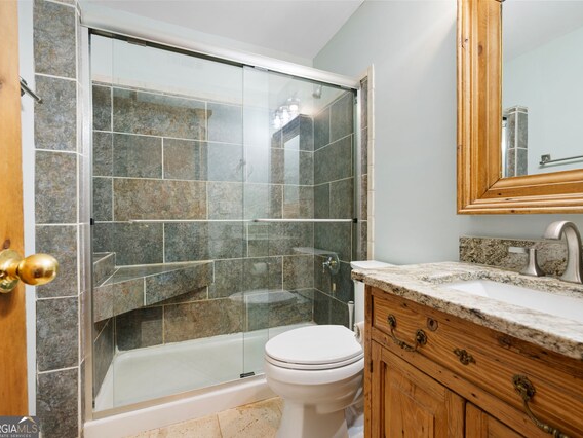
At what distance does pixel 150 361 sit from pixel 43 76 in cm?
164

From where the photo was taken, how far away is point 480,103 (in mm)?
1035

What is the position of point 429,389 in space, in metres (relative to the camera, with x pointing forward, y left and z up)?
(0.66, -0.34, -0.42)

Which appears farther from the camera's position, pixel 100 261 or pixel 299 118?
pixel 299 118

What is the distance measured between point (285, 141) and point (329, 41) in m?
0.94

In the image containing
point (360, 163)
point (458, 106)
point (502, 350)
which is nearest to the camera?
point (502, 350)

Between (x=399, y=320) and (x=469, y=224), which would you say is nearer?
(x=399, y=320)

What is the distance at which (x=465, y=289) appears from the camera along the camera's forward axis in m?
0.87

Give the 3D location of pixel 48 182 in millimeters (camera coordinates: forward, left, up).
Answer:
(1209, 1025, 155)

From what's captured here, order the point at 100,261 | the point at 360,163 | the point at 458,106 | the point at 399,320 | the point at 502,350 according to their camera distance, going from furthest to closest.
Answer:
1. the point at 360,163
2. the point at 100,261
3. the point at 458,106
4. the point at 399,320
5. the point at 502,350

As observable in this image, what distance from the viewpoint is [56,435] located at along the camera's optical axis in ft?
4.01

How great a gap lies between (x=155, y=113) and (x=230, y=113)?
0.51 metres

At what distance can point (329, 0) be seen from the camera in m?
1.77

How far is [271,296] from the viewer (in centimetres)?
199

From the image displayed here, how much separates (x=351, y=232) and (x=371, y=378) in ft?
3.77

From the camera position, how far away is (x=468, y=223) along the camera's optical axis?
111 centimetres

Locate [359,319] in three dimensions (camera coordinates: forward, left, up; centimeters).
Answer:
(162, -41, -59)

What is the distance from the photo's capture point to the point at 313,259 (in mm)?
2112

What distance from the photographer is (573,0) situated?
84 centimetres

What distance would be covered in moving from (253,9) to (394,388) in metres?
2.24

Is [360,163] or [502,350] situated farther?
[360,163]

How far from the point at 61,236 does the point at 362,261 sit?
61.2 inches

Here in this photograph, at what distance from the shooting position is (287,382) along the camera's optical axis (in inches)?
42.7
